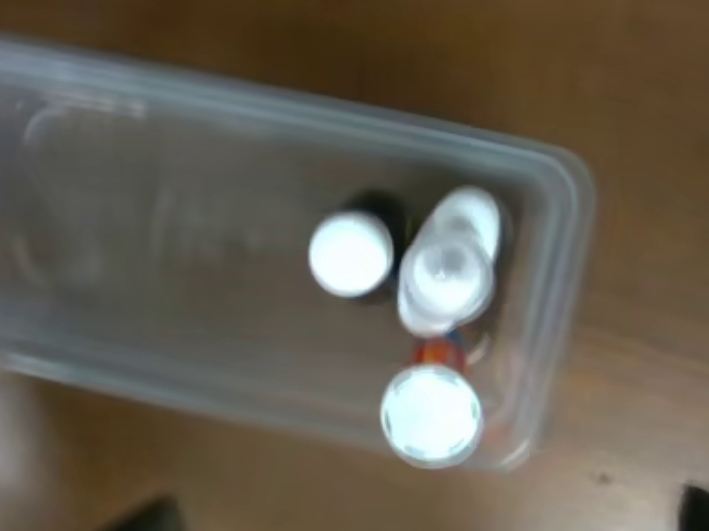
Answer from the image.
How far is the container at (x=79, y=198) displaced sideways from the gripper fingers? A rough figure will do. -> Left 19 centimeters.
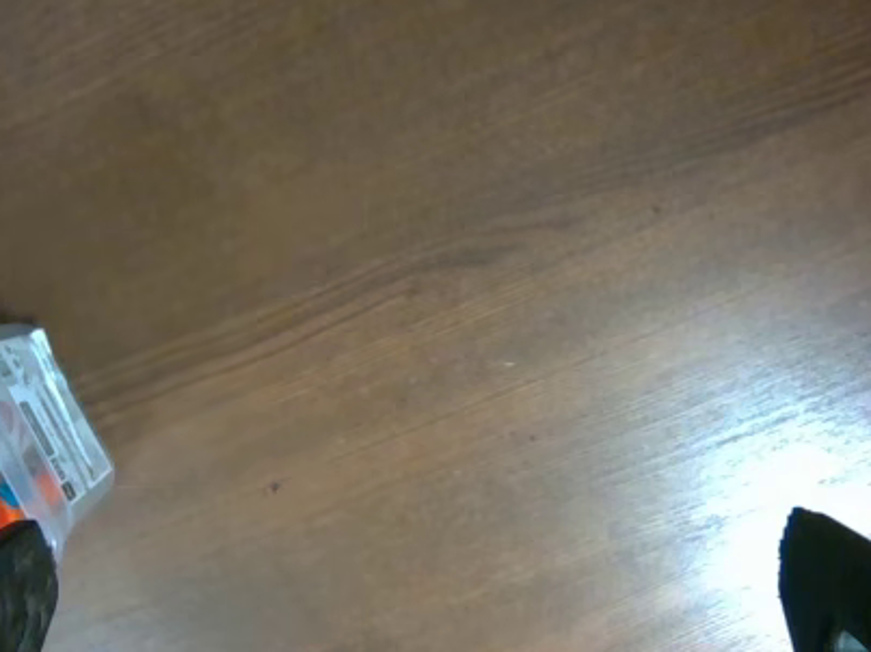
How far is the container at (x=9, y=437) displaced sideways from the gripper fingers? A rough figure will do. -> Left 18 centimeters.
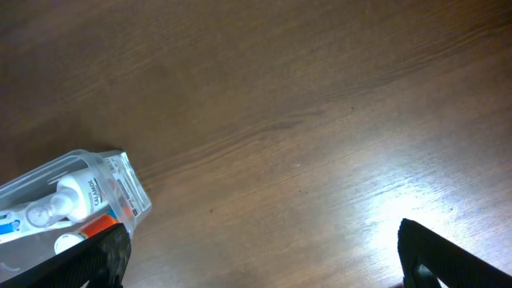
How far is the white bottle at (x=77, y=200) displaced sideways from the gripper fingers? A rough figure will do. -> Left 21 centimeters.
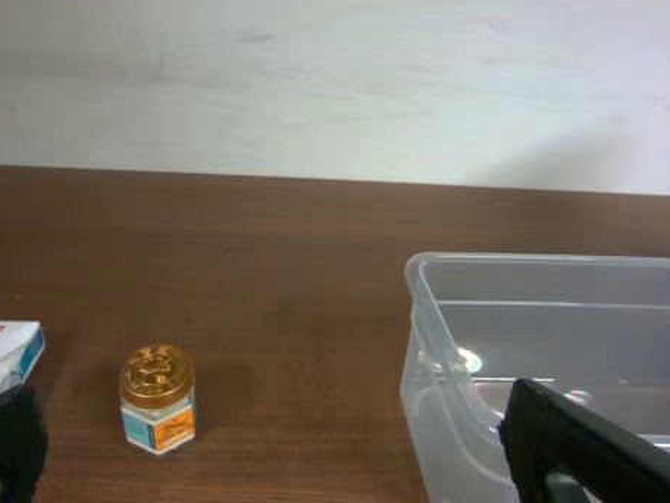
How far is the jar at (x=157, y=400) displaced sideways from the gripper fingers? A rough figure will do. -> Left 6 centimeters.
